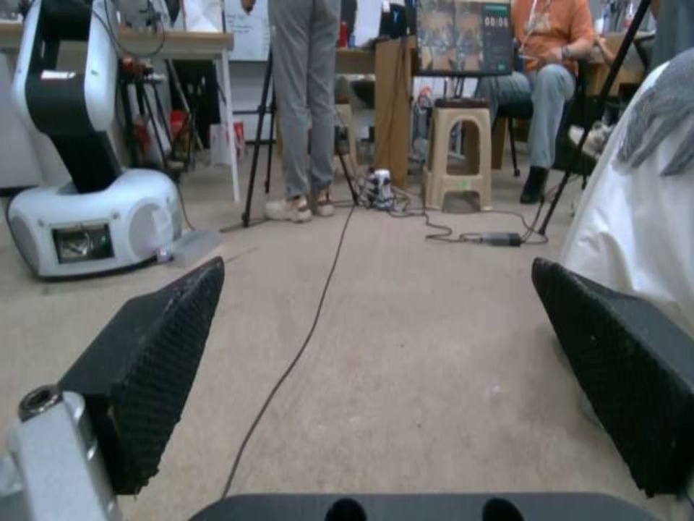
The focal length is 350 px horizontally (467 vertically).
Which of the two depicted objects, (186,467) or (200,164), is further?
(200,164)

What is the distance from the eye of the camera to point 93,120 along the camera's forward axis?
1.149m

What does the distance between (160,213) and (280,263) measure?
1.632ft

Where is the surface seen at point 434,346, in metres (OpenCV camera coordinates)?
(0.229, 0.171, 0.957)

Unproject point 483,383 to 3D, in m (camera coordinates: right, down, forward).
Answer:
(0.315, 0.215, 0.836)

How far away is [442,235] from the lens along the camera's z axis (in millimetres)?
1646

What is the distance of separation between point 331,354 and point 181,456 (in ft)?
1.272

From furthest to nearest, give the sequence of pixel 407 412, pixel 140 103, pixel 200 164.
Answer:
pixel 200 164
pixel 140 103
pixel 407 412

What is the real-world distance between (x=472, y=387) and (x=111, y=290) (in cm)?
118.8

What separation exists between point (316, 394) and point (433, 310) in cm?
46.1

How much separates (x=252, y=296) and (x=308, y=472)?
0.619 metres

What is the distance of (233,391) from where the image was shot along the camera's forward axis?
81.7 cm

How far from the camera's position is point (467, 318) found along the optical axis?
3.524ft

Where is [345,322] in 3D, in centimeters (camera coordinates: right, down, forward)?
(-1.1, 13.3, 105.3)

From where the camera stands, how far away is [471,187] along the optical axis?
191.1 cm

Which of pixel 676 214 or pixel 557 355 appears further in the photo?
pixel 557 355

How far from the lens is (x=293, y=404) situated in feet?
2.569

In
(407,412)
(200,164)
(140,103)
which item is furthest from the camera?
(200,164)

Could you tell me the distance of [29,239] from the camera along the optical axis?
1.195 metres

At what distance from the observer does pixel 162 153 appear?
2.440 m

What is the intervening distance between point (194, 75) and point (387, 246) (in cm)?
250.6

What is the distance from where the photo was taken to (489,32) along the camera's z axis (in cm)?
182.9

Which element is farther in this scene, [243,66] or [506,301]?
[243,66]
